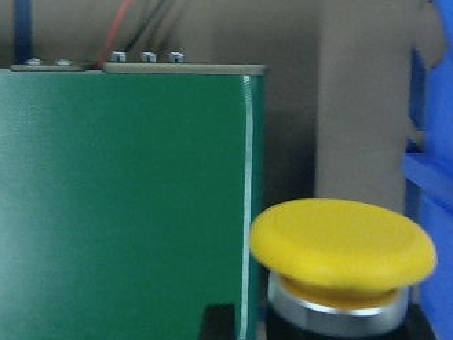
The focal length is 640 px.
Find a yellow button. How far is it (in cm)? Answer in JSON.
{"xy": [346, 251], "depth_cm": 13.7}
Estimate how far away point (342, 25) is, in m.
0.389
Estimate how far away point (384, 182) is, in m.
0.402
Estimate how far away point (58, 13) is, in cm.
37.7
